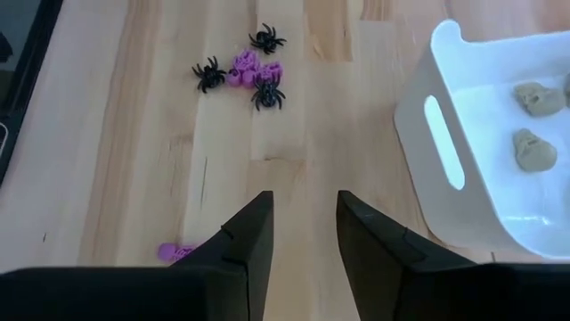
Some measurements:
Q: Out of the point at (488, 52) and the point at (223, 69), which one is the farther away?
A: the point at (223, 69)
Q: Which sits further from the lens, the point at (398, 283) or the point at (74, 235)?
A: the point at (74, 235)
Q: If you measured straight from the point at (167, 117) to the point at (74, 235) with a ruler, what would you get?
A: 10.8 centimetres
Q: What's the depth to the point at (167, 117)?
A: 23.5 centimetres
Q: Compute the depth of the point at (531, 172) in camera coordinates.
A: 22.0 centimetres
Q: does the point at (173, 157) exceed 10 centimetres in distance from the camera
A: yes
Q: How far would I have to move to get from the point at (173, 157) to the point at (398, 283) in a straight line?
A: 19.7 centimetres
Q: Say how far the point at (223, 69) is from the point at (531, 172).
A: 26.0 centimetres
